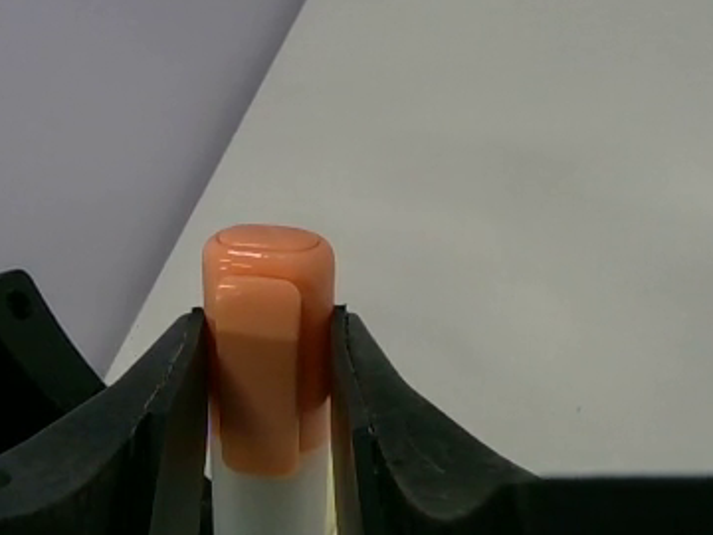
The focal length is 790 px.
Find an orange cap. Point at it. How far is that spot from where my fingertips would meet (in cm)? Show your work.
Where the fingertips would meet: pixel (271, 337), depth ≈ 14.9 cm
Orange cap: pixel (266, 274), depth ≈ 13.3 cm
Forward = object depth - fingertip depth = 13.3 - 14.9 = -1.6 cm
Right of the fingertips ≈ 0.0 cm
Down from the fingertips ≈ -1.3 cm
Distance = sqrt(forward^2 + right^2 + down^2) = sqrt((-1.6)^2 + 0.0^2 + (-1.3)^2) = 2.1 cm
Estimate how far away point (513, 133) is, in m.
0.371
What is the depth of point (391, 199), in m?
0.427
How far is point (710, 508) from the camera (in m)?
0.033
